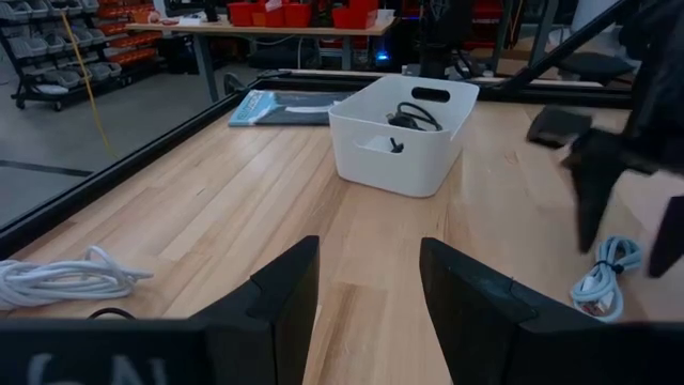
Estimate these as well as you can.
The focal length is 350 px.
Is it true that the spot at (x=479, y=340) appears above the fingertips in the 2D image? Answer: No.
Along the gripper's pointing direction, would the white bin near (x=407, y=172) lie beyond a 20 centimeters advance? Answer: Yes
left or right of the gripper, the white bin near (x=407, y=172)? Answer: Going by the photo, right.
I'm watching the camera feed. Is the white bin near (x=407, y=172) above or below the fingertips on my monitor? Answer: In the image, the white bin near (x=407, y=172) is above the fingertips.
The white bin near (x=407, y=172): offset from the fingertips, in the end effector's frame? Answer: Shift 5.6 centimeters right, 4.8 centimeters down and 26.2 centimeters forward.
